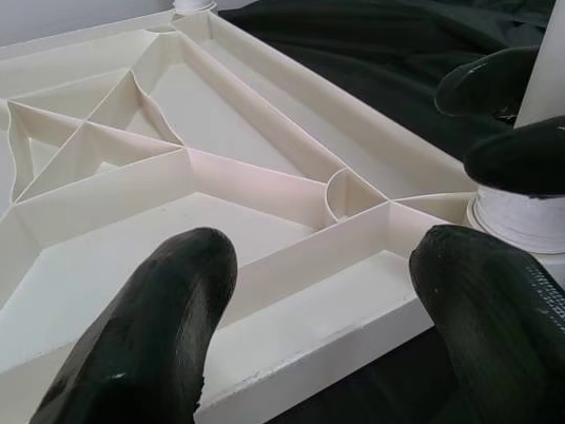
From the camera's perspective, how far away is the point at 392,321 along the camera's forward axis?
98mm

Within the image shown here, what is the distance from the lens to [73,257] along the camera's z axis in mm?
138

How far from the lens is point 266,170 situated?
0.452ft

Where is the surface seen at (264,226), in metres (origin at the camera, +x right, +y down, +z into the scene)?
(-0.007, 0.005, 0.146)

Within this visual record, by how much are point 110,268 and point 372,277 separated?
0.082 m

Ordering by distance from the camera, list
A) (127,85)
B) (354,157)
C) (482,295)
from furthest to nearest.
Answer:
(127,85), (354,157), (482,295)

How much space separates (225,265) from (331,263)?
43 millimetres

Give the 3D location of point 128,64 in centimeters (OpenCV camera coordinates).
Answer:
(-9.5, -9.0, 26.1)

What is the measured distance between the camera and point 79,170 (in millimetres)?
164

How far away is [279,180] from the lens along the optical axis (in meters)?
0.137

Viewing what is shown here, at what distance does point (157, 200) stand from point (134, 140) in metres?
0.027

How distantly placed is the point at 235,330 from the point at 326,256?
0.106 ft

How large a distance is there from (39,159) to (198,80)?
9.6 cm

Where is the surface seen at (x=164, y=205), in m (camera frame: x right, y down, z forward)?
(-0.044, -0.002, 0.156)

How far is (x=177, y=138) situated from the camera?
6.15 inches

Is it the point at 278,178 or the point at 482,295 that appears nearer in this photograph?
the point at 482,295

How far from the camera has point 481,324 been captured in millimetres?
68

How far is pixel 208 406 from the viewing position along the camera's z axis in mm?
74

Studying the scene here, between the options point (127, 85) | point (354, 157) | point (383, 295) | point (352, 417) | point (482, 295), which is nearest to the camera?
point (482, 295)

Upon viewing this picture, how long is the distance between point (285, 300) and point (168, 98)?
0.501 feet

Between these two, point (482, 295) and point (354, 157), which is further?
point (354, 157)

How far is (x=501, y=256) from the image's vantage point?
70 mm

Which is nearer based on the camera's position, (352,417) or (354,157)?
(352,417)
